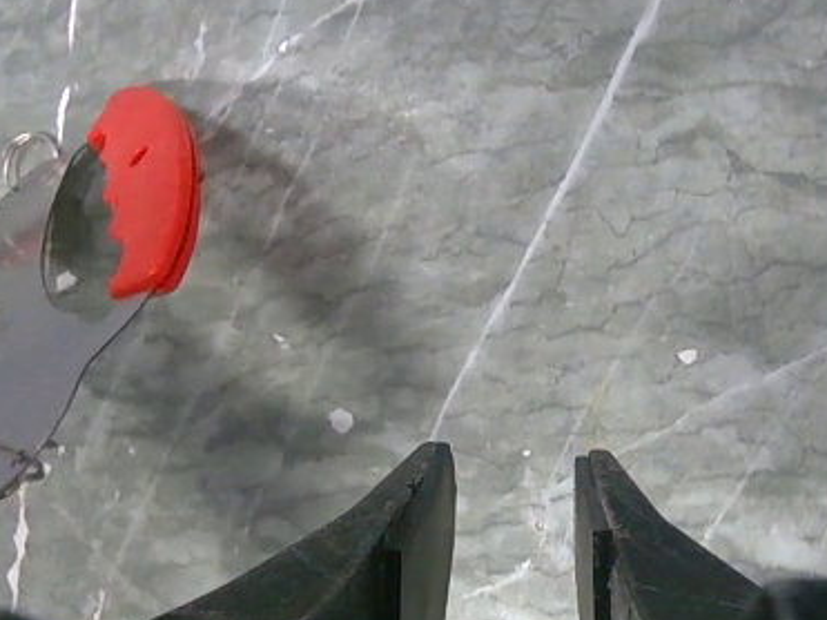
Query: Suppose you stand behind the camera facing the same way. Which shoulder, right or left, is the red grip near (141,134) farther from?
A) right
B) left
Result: A
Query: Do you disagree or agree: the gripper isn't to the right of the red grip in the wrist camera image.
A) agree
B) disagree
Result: B
